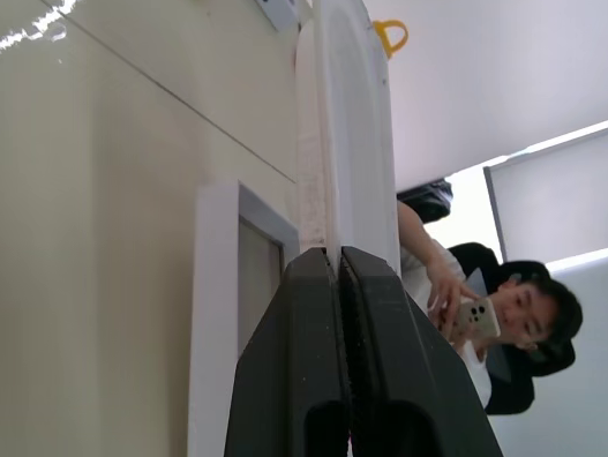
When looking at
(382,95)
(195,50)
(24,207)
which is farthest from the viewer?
(195,50)

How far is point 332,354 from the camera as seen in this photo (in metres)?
0.063

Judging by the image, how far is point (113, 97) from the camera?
0.692ft

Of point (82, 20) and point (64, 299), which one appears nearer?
point (64, 299)

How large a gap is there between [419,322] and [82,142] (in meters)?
0.163

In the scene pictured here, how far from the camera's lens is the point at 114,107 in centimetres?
20.9

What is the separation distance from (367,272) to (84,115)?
6.35 inches

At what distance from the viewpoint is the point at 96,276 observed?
0.168 meters

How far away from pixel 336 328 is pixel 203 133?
0.774ft

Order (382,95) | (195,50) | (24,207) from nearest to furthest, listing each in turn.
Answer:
1. (24,207)
2. (382,95)
3. (195,50)

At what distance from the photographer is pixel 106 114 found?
0.664ft

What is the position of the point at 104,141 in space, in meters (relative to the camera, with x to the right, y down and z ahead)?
(-0.088, -0.039, 0.195)

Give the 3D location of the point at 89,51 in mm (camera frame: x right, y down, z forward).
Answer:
(-100, -83, 205)

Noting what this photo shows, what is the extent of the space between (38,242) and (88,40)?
0.110 meters

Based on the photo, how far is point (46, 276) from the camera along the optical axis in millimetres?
148

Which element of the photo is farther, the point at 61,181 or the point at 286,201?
the point at 286,201

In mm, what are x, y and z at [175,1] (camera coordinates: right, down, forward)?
(-88, -157, 304)

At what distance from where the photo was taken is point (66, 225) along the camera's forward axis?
16.2cm

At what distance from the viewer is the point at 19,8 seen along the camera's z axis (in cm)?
17.4

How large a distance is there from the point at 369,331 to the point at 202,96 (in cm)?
26.2

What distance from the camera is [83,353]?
15.2 centimetres

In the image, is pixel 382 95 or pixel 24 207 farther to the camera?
pixel 382 95
